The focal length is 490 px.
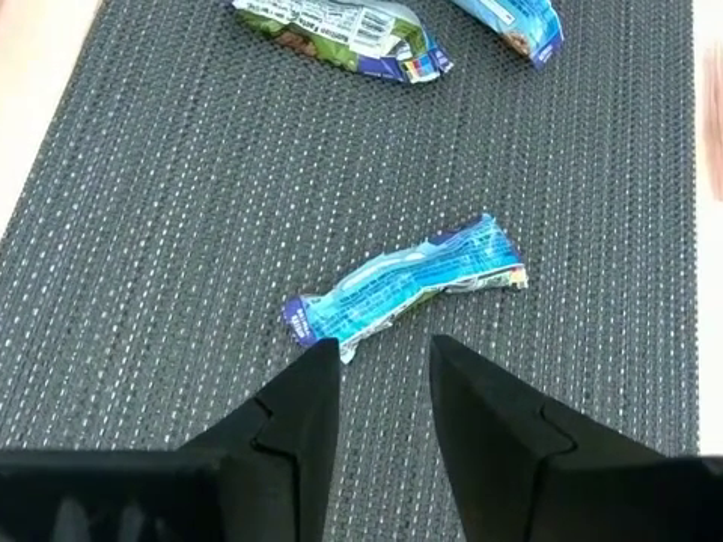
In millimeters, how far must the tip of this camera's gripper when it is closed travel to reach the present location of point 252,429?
50

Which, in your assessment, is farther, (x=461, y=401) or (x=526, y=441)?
(x=461, y=401)

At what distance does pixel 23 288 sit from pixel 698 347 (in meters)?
0.344

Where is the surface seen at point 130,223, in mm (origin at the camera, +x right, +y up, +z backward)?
(-111, 23, -230)

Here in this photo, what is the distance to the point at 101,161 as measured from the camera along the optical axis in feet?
0.772

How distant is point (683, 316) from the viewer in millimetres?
274

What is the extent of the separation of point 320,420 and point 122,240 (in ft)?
0.622

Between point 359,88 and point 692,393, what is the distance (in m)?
0.245

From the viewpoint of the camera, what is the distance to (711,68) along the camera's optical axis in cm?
33.1

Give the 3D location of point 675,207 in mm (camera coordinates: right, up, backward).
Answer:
(186, 38, -294)

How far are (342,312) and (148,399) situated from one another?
0.094 m

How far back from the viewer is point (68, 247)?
221 mm

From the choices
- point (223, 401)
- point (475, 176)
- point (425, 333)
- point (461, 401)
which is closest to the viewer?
point (461, 401)

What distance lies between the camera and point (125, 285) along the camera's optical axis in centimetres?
22.2

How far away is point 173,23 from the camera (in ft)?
0.866

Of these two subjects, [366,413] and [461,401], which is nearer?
[461,401]

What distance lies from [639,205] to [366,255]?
16.7 cm

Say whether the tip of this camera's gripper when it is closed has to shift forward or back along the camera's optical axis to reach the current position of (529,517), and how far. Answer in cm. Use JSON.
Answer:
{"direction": "back", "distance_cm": 4.8}

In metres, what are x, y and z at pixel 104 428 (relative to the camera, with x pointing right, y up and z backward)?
(-0.111, -0.068, -0.204)

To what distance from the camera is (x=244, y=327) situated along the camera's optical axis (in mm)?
227

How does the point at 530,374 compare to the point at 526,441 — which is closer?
the point at 526,441

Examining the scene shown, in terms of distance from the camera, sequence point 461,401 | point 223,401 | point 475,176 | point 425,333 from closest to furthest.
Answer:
point 461,401 < point 223,401 < point 425,333 < point 475,176

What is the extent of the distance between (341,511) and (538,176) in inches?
8.07

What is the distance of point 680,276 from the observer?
28.1 cm

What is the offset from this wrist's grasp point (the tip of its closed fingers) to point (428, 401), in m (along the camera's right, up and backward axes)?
(0.026, -0.042, -0.125)

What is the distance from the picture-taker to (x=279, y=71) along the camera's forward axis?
0.268 meters

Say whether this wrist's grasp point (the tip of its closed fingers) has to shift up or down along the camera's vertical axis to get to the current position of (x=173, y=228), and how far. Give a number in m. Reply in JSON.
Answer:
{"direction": "up", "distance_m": 0.041}
